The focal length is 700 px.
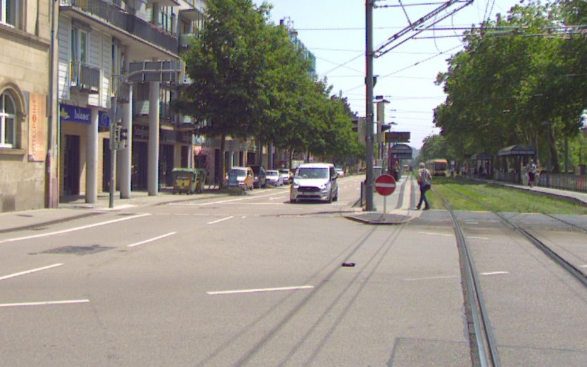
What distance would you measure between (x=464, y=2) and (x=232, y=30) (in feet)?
68.8

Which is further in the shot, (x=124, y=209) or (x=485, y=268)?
(x=124, y=209)

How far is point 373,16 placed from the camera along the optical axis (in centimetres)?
2548

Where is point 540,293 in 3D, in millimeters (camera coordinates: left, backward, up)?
(-2806, -9013, -1228)

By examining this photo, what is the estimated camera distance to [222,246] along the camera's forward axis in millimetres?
13844

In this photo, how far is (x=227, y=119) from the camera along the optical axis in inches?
1717

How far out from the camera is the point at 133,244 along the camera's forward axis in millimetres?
14196

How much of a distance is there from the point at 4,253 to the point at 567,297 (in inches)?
356

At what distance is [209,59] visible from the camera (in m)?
46.1

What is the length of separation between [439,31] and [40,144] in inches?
562

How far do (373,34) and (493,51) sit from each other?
53528 millimetres

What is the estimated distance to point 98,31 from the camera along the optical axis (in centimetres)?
2782

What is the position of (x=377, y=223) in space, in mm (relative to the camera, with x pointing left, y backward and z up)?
(-2157, -19866, -1021)

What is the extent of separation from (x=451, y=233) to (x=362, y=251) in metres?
4.56

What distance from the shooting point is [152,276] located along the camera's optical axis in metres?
9.75

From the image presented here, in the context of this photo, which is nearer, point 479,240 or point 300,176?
point 479,240

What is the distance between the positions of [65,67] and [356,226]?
12.8m

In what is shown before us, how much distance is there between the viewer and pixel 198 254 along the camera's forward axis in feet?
40.7

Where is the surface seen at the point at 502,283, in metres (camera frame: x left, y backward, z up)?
(-2.65, -9.96, -1.24)

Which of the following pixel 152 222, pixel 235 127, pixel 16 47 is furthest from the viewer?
pixel 235 127

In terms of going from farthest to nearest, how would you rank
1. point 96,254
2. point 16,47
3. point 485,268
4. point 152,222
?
point 16,47
point 152,222
point 96,254
point 485,268

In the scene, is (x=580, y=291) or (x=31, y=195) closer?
(x=580, y=291)

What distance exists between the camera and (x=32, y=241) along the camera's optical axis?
1462 centimetres
